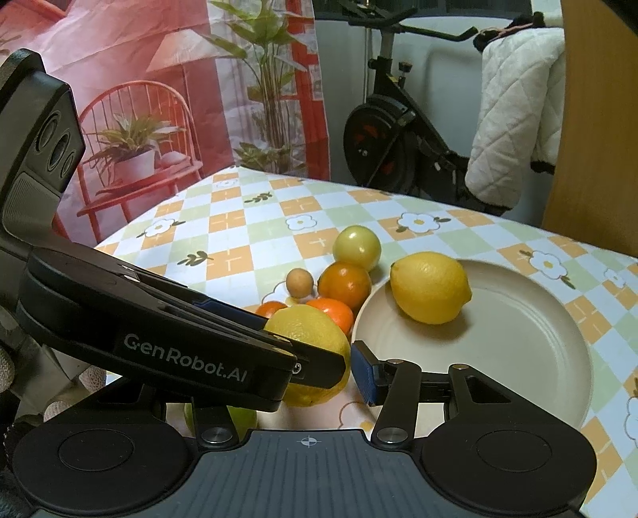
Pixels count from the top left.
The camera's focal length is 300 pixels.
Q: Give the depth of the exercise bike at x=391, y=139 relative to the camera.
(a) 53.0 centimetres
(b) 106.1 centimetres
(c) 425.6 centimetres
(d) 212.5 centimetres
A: b
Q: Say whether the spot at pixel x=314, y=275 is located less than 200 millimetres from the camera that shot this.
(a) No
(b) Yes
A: a
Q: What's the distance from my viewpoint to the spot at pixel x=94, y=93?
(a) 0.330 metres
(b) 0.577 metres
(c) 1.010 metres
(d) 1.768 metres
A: b
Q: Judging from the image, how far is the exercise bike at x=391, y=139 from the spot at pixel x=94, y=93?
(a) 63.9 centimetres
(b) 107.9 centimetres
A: b
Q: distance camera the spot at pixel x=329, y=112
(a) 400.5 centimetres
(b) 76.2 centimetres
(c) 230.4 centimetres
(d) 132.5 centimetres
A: d
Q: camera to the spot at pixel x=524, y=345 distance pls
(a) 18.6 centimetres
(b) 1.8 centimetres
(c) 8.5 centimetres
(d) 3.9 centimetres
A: a
